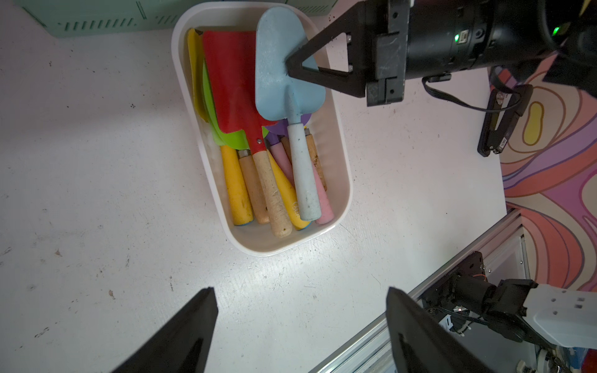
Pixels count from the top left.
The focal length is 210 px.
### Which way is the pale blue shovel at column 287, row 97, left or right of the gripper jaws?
Left.

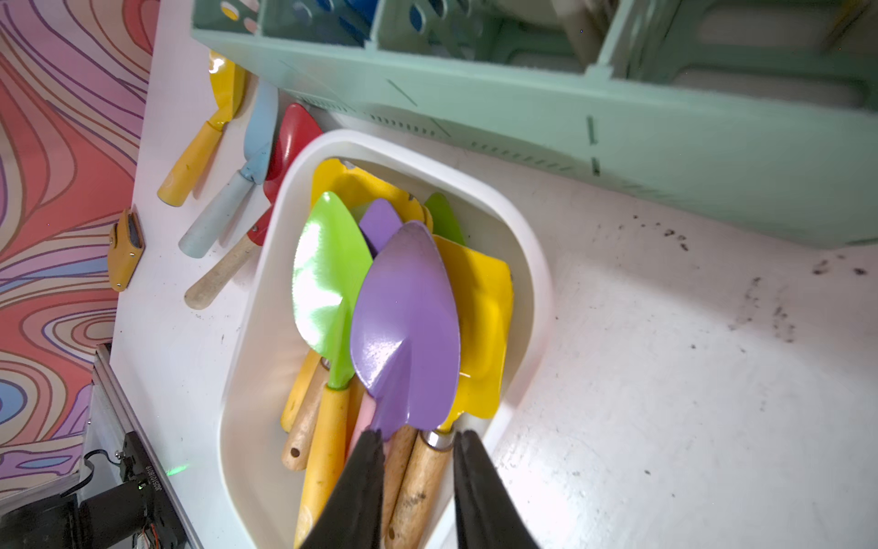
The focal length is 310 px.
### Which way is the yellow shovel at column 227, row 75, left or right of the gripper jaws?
Left.

